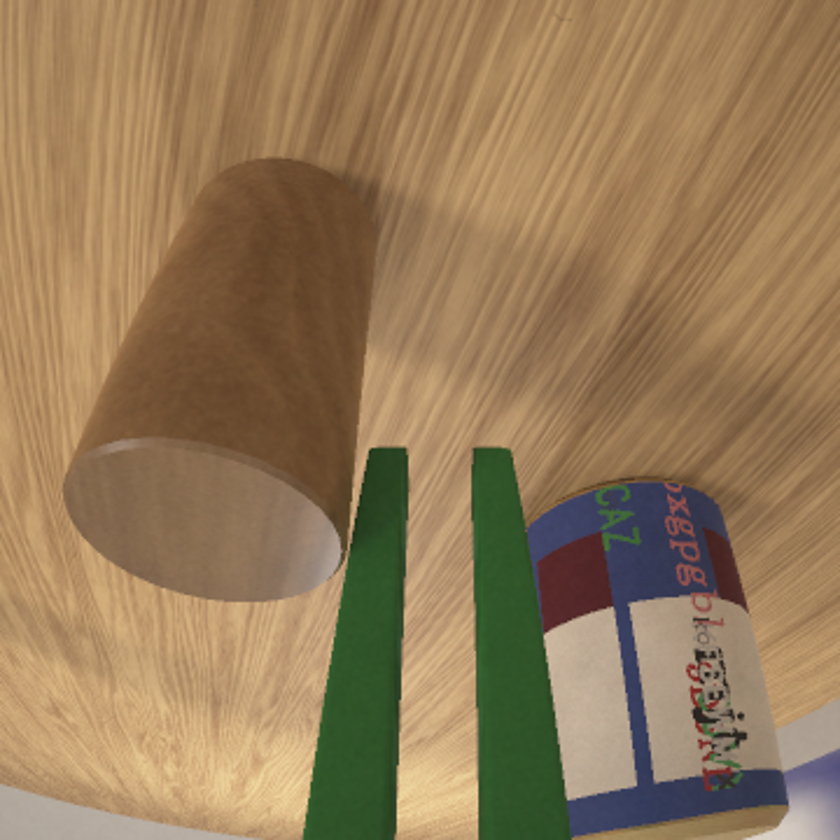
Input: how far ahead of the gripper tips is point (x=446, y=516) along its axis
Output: 5.5 centimetres
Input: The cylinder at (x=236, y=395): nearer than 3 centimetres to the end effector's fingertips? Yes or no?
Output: no
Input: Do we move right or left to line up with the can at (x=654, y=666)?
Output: right
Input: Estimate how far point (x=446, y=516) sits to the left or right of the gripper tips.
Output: 0.3 centimetres to the right
